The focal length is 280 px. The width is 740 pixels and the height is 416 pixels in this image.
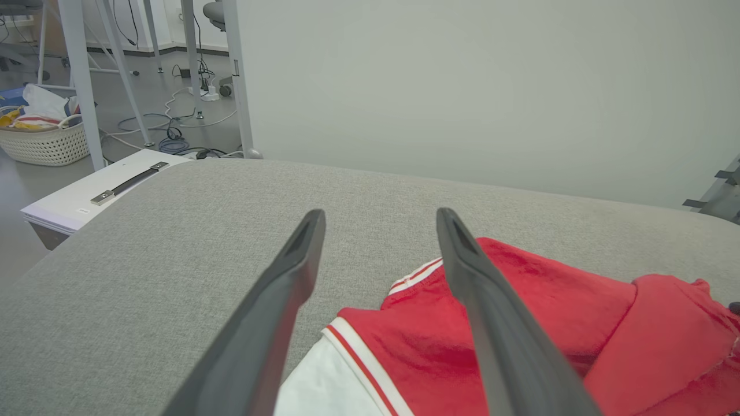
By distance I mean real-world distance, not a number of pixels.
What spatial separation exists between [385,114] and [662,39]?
1.816ft

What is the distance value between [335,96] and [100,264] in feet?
1.649

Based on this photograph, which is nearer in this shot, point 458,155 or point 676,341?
point 676,341

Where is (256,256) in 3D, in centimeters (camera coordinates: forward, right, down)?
(28.2, -11.3, 5.9)

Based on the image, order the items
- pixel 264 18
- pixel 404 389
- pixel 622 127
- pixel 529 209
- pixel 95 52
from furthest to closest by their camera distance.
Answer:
pixel 95 52 → pixel 622 127 → pixel 264 18 → pixel 529 209 → pixel 404 389

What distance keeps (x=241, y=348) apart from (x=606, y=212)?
555 millimetres

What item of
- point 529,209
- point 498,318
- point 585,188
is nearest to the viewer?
point 498,318

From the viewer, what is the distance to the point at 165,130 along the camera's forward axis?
4.256 ft

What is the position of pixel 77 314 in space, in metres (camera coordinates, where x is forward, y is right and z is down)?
(0.219, -0.240, 0.095)

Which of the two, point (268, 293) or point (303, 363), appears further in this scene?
point (303, 363)

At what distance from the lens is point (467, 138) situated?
25.81 inches

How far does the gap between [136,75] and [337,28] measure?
2.201 m

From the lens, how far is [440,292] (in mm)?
235

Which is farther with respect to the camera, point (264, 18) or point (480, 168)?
point (480, 168)

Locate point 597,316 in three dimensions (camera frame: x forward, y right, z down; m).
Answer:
(0.210, 0.175, 0.091)

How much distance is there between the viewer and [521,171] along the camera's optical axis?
0.693m

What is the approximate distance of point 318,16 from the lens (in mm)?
540

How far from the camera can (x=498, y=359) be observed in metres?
0.058

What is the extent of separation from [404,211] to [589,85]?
0.519 m

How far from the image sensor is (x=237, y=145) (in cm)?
127.8

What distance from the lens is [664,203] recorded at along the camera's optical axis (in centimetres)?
71.0

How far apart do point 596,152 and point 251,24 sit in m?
0.810

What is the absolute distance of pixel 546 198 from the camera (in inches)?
18.09
